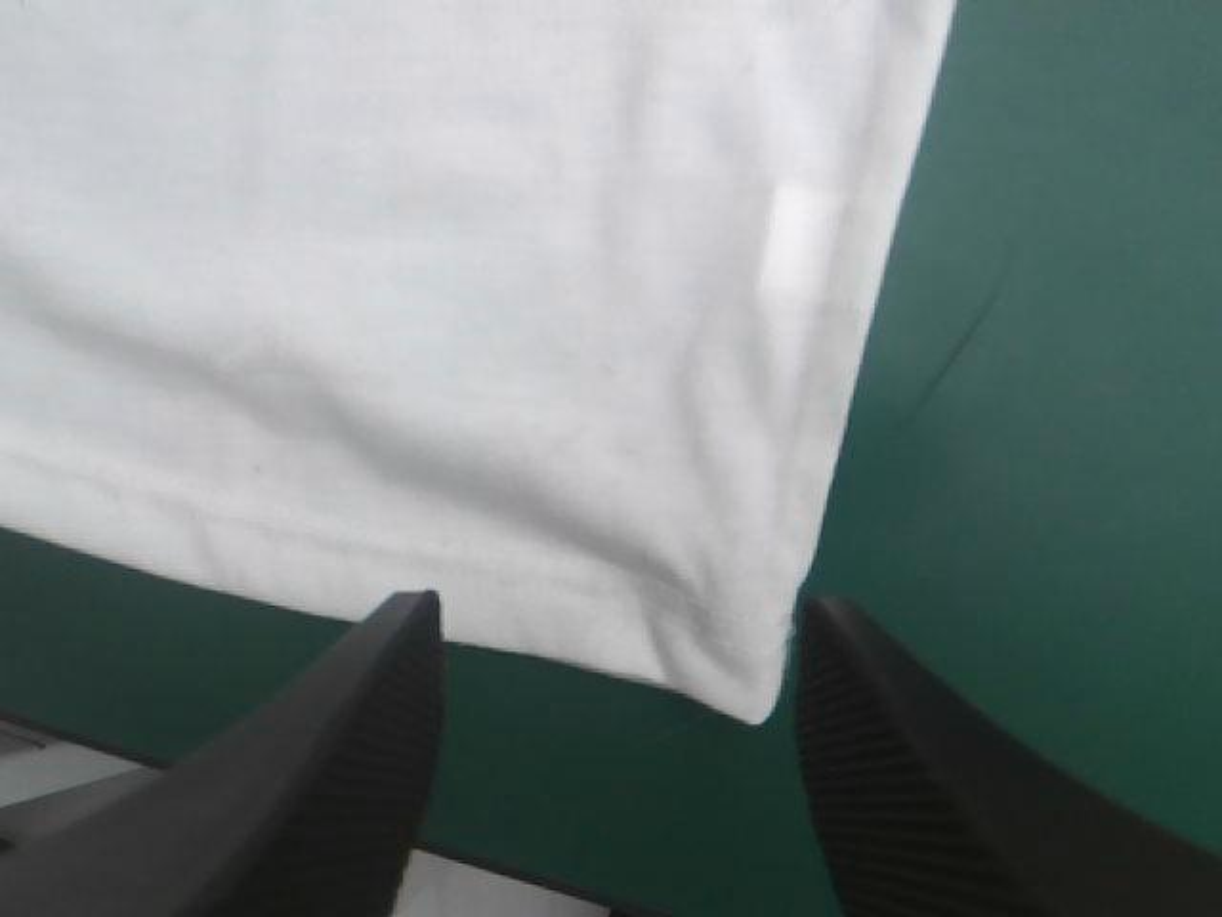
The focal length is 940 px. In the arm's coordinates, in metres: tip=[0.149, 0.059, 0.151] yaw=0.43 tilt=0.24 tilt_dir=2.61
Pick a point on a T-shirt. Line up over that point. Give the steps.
T-shirt: at (472, 300)
Where the gripper would land: (664, 514)
Gap right in the picture ≈ -0.041 m
Gap up in the picture ≈ 0.042 m
Picture right, in the arm's axes = (cos(yaw), sin(yaw)) = (cos(0.43), sin(0.43)) = (0.909, 0.417)
Picture up, in the arm's axes = (-sin(yaw), cos(yaw)) = (-0.417, 0.909)
Move = gap right × picture right + gap up × picture up = -0.041 × (0.909, 0.417) + 0.042 × (-0.417, 0.909) = (-0.055, 0.021) m
Target = tip + move = (0.149, 0.059) + (-0.055, 0.021) = (0.094, 0.080) m
Distance to move = √((-0.055)² + 0.021²) = 0.059 m
Lined up before moving (within 0.02 m)? 0.059 ≥ 0.02, so no
